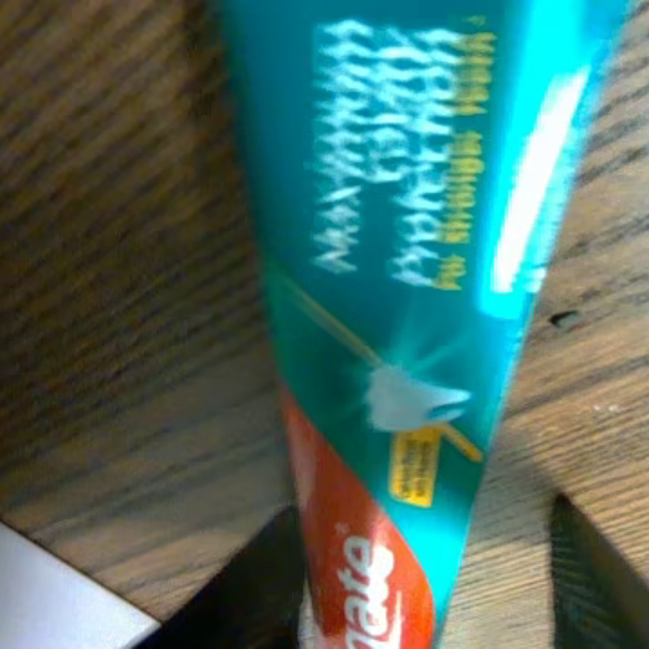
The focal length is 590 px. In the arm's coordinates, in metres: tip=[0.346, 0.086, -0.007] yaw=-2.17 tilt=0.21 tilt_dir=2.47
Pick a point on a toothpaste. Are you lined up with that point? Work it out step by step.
Toothpaste: pixel (415, 105)
Going straight down, the gripper lands at: (411, 537)
Error right in the image: about 0.000 m
Error up in the image: about 0.070 m
Image right, in the arm's axes = (cos(yaw), sin(yaw)) = (cos(-2.17), sin(-2.17)) = (-0.564, -0.826)
Image up, in the arm's axes = (-sin(yaw), cos(yaw)) = (0.826, -0.564)
Move = error right * image right + error up * image up = 0.000 * (-0.564, -0.826) + 0.070 * (0.826, -0.564) = (0.058, -0.039) m
New position = tip + move = (0.346, 0.086) + (0.058, -0.039) = (0.404, 0.047) m
Distance to move = sqrt(0.058^2 + (-0.039)^2) = 0.070 m
Lined up (within 0.02 m)? 0.070 >= 0.02, so no
